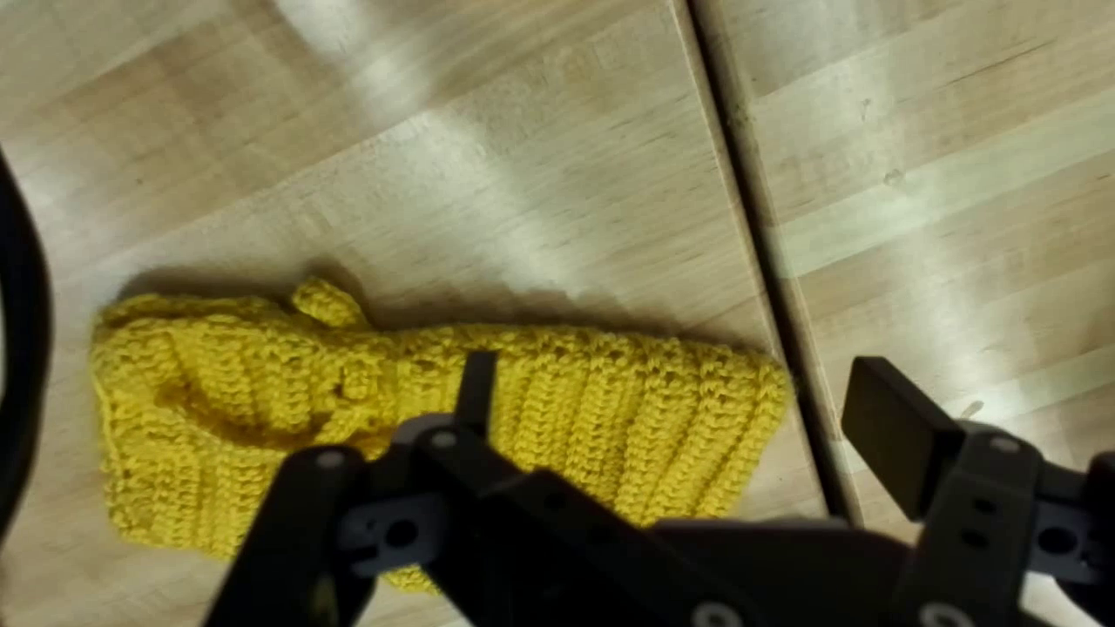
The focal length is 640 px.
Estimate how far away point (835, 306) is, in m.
0.275
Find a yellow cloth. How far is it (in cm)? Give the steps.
Pixel: (576, 419)
Opposite edges: (100, 431), (785, 376)
Span in the image = sqrt((785 - 100)^2 + (431 - 376)^2) = 687 px
True span: about 27.8 cm
Distance from the camera = focal length * true span / span in the image = 640 * 27.8 / 687 = 25.9 cm
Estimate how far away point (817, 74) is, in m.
0.223
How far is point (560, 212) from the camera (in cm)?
24.0
